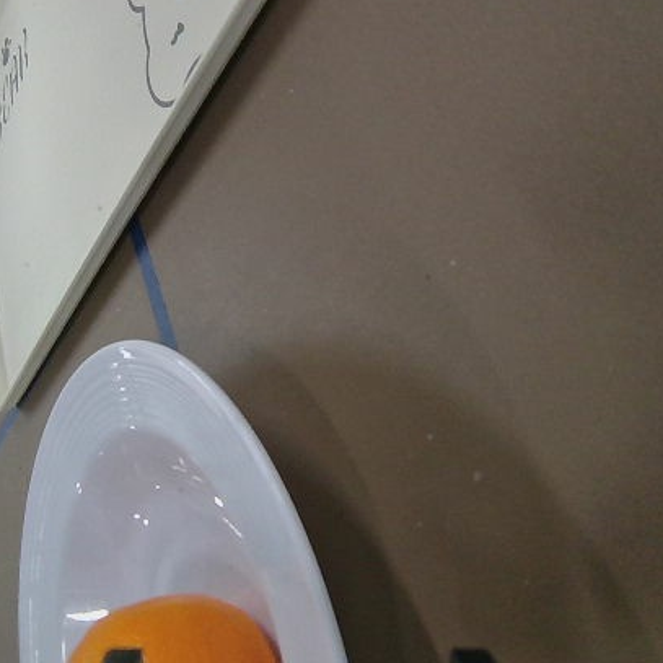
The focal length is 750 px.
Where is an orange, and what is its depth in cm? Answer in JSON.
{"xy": [175, 629], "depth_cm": 21.2}
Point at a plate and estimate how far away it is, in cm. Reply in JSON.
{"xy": [157, 492], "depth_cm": 27.4}
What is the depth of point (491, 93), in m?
0.176
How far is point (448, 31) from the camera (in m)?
0.188
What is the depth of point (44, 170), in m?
0.429
